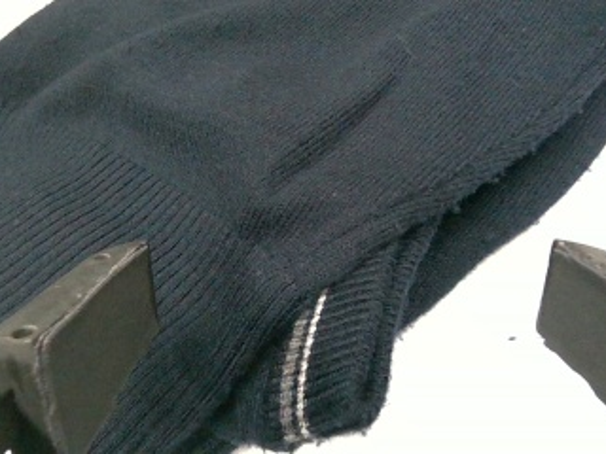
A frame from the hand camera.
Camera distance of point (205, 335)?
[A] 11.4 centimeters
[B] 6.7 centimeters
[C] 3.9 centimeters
[A] 11.4 centimeters
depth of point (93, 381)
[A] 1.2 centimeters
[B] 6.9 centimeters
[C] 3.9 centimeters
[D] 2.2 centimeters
[B] 6.9 centimeters
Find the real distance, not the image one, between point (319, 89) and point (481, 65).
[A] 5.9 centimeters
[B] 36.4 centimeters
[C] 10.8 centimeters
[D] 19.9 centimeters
[A] 5.9 centimeters
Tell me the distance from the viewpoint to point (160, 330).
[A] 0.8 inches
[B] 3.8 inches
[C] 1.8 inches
[B] 3.8 inches
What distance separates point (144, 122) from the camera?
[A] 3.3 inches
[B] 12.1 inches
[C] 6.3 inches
[C] 6.3 inches
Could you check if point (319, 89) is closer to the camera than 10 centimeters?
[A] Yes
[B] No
[B] No
